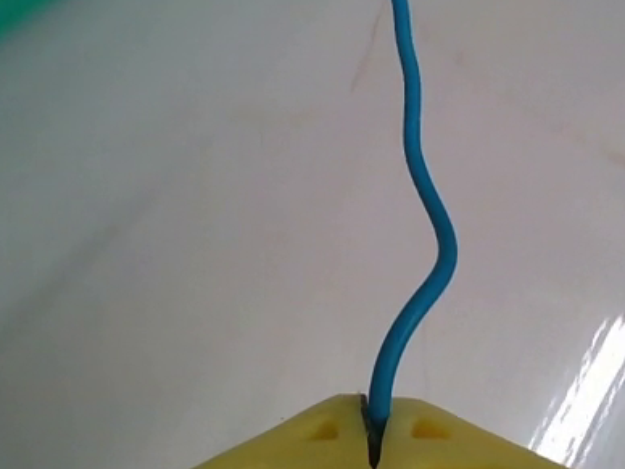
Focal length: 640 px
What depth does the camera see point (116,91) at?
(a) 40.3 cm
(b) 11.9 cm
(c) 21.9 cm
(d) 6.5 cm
c
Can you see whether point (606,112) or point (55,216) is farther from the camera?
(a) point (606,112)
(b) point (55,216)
a
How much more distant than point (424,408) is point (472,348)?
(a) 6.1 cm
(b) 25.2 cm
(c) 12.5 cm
c
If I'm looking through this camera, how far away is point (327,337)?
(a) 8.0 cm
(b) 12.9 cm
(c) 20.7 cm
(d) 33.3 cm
c
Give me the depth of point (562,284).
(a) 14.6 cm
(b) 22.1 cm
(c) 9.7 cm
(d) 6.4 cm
b
